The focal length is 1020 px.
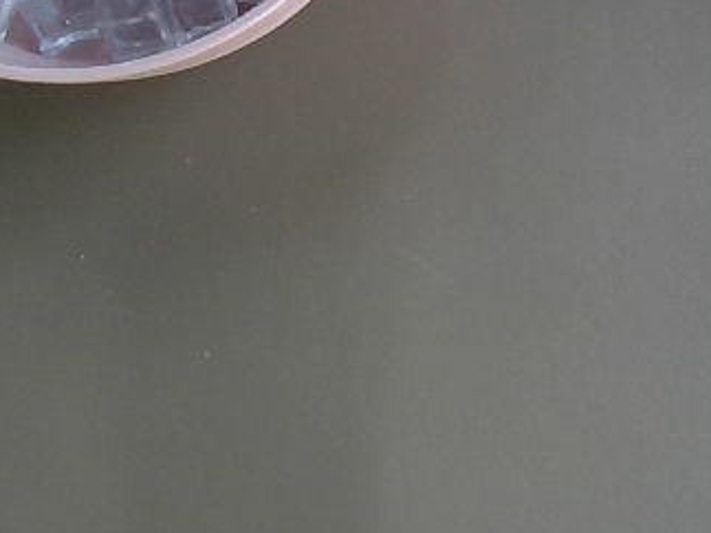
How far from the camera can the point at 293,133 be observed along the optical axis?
37.1 cm

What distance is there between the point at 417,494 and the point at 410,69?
0.15 m

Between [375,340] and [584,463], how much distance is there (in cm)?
8.6

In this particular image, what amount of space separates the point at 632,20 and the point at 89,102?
0.20 m

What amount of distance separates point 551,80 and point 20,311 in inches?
8.27

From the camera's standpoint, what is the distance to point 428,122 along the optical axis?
0.36 m

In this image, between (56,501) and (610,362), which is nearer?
(610,362)

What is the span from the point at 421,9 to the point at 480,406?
144mm

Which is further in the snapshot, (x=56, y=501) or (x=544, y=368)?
(x=56, y=501)

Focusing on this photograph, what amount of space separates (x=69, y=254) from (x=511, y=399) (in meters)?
0.17

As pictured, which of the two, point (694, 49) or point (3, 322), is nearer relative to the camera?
point (694, 49)

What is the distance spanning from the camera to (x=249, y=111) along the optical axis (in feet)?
1.22

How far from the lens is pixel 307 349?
371mm

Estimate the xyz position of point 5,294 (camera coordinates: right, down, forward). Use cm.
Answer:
(-12.7, 1.0, 38.6)

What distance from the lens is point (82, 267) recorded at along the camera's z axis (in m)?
0.38

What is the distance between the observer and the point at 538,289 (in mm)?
359

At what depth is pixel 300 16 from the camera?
1.215 ft

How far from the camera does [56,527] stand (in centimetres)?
38.4

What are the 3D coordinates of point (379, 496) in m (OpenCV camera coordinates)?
(0.009, 0.082, 0.367)

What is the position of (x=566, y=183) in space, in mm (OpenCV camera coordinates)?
(75, -29, 357)

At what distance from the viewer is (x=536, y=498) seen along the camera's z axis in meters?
0.36
